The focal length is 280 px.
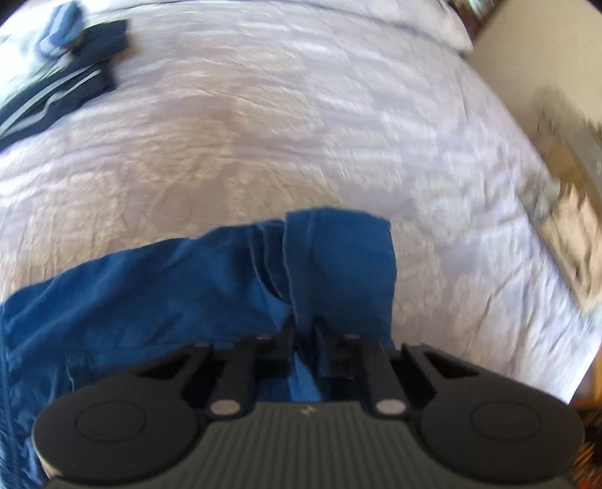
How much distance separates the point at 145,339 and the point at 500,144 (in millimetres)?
644

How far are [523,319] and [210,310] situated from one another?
0.347m

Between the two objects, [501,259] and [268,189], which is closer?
[268,189]

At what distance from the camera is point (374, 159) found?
11.46 inches

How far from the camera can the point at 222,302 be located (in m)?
0.149

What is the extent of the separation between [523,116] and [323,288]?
1816 mm

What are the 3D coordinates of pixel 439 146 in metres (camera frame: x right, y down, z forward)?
(0.190, -0.161, 0.353)

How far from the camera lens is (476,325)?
240mm

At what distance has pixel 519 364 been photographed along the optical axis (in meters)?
0.238

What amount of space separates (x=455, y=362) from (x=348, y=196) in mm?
199

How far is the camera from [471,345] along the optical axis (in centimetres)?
22.8

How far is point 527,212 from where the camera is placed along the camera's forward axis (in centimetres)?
36.5

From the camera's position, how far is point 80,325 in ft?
0.385

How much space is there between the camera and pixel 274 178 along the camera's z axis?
24.0 centimetres

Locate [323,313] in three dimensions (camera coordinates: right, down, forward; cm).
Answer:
(0.8, 3.0, 14.8)

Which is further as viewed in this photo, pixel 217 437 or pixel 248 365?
pixel 248 365

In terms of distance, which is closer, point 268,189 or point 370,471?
point 370,471

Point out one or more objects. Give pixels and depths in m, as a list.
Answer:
- pale patterned bedspread [301,113]: 0.291 m
